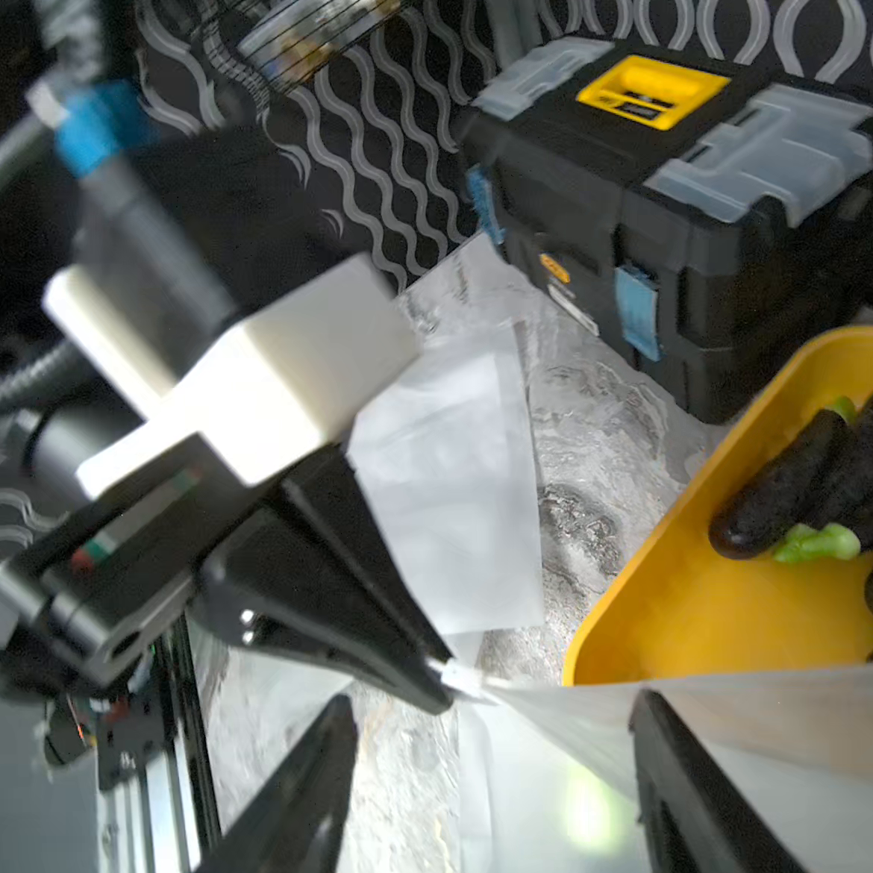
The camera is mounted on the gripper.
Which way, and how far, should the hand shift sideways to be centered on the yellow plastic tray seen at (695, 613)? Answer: Right: 14.5 centimetres
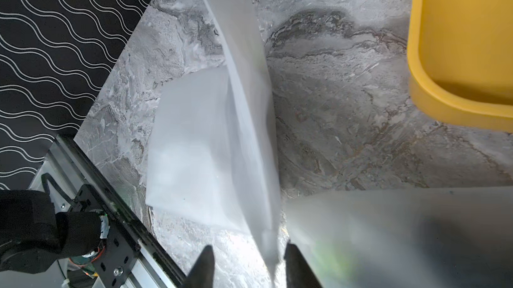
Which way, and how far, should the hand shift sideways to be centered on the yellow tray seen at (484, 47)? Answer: Right: 24.1 centimetres
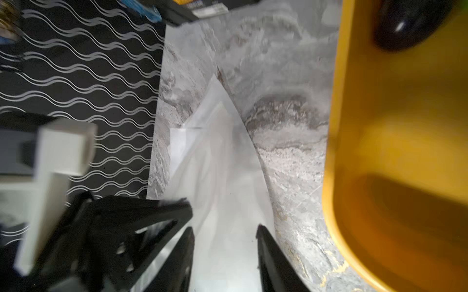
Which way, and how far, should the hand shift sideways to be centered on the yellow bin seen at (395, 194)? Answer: Right: 14.7 centimetres
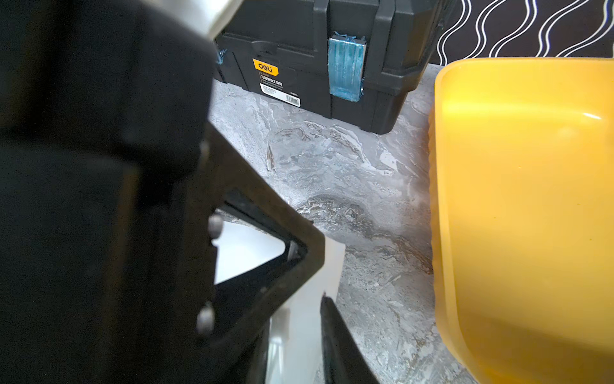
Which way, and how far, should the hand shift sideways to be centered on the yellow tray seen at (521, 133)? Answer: Right: 32.6 centimetres
